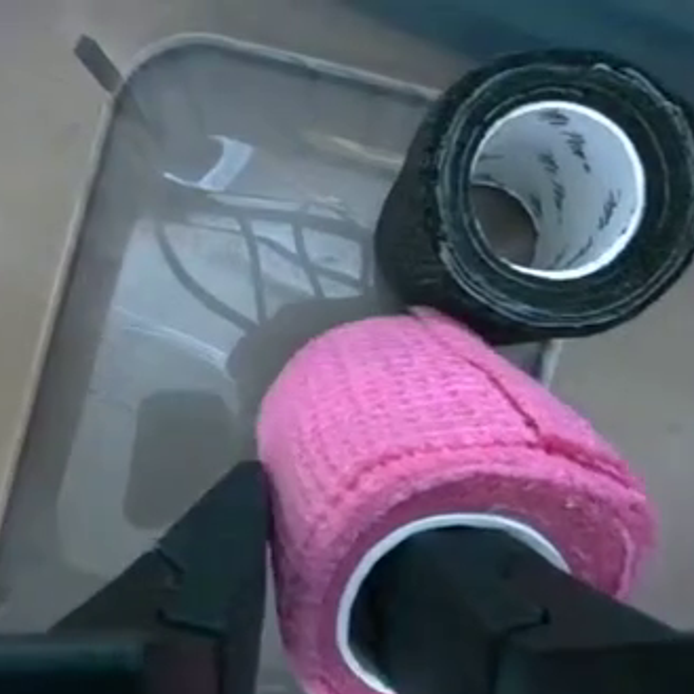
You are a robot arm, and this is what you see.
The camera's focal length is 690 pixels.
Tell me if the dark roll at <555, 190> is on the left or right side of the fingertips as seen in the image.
right
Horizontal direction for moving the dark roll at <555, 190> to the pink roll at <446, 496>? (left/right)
left
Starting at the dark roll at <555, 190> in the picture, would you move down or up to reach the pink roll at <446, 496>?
down
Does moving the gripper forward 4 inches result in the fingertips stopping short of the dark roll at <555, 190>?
No.
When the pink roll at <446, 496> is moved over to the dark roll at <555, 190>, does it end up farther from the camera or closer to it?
farther
